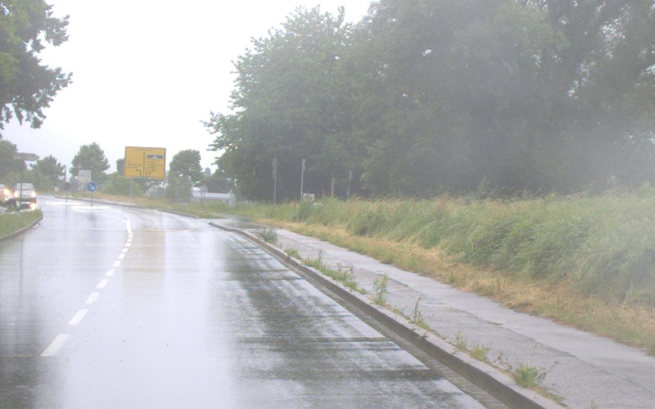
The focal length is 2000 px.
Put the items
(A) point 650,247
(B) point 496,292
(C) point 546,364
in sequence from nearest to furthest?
(C) point 546,364 → (A) point 650,247 → (B) point 496,292

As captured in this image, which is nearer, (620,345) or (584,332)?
(620,345)

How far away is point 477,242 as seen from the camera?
40.6m

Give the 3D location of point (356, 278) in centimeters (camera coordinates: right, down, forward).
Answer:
(48, 120, 3290)

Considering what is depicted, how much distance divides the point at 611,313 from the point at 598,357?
602 cm

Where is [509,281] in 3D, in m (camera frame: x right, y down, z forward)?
(2.79, 1.18, 30.76)

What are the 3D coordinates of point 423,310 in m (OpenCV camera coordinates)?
(1.16, 1.27, 24.17)

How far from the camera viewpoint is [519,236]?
35.4 metres

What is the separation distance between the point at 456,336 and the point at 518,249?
49.0ft

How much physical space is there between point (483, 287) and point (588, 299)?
433 centimetres

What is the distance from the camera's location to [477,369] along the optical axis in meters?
17.1

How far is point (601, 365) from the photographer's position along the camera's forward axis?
1724 cm

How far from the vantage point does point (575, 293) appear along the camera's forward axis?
27.5 metres

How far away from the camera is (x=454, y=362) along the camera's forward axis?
18544 millimetres

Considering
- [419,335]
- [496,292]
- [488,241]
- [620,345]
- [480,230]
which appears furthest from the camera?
[480,230]

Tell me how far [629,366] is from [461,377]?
1.49 metres

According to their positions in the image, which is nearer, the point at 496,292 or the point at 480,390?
the point at 480,390

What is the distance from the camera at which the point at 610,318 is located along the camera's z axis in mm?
21888

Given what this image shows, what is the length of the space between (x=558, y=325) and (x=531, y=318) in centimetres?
116

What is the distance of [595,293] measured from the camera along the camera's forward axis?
26025mm

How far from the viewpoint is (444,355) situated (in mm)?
19201

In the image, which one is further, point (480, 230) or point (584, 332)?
point (480, 230)

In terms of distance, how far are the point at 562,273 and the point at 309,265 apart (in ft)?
40.5
